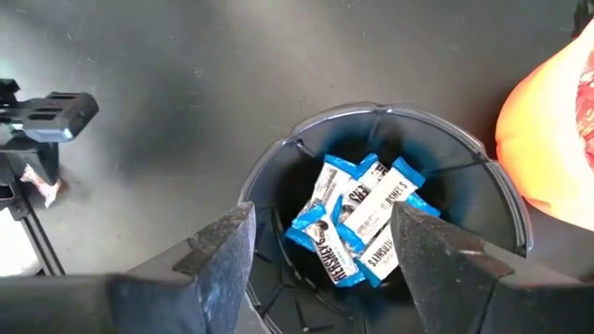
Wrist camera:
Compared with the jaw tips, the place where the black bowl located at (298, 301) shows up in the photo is lower.
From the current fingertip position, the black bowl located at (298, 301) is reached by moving 0.8 cm to the left, 12.3 cm down and 8.4 cm forward.
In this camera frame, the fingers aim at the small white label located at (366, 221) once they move down.
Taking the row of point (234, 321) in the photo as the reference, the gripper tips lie above it.
